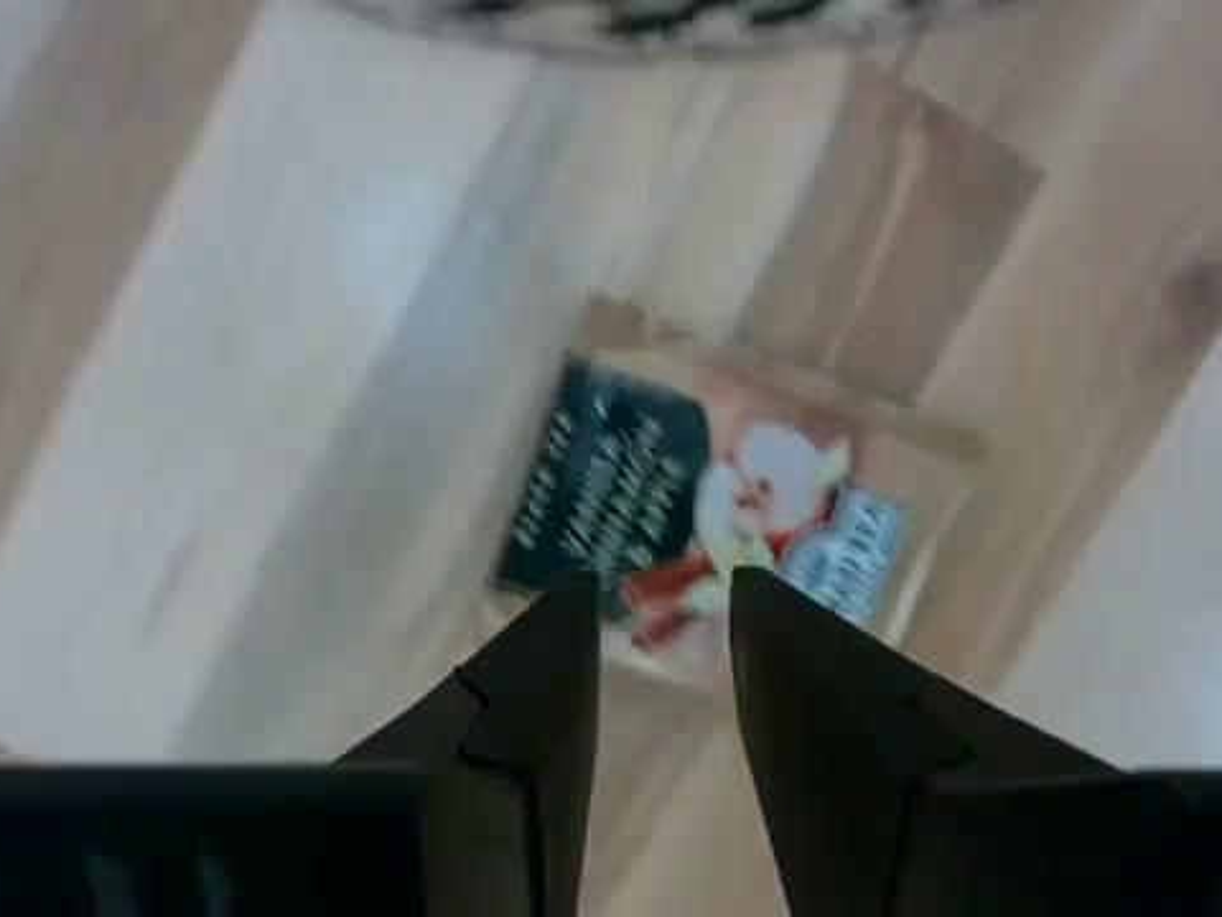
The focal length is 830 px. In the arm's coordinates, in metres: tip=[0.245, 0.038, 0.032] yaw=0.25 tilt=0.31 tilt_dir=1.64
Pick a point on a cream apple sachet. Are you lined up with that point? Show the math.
Cream apple sachet: pixel (719, 467)
Where the gripper would land: (640, 563)
Offset right in the picture ≈ 0.014 m
Offset up in the picture ≈ 0.017 m
Picture right, in the arm's axes = (cos(yaw), sin(yaw)) = (cos(0.25), sin(0.25)) = (0.969, 0.247)
Picture up, in the arm's axes = (-sin(yaw), cos(yaw)) = (-0.247, 0.969)
Move = offset right × picture right + offset up × picture up = 0.014 × (0.969, 0.247) + 0.017 × (-0.247, 0.969) = (0.009, 0.020) m
Target = tip + move = (0.245, 0.038) + (0.009, 0.020) = (0.254, 0.058) m
Length of the move = √(0.009² + 0.020²) = 0.022 m
Lined up (within 0.02 m)? 0.022 ≥ 0.02, so no
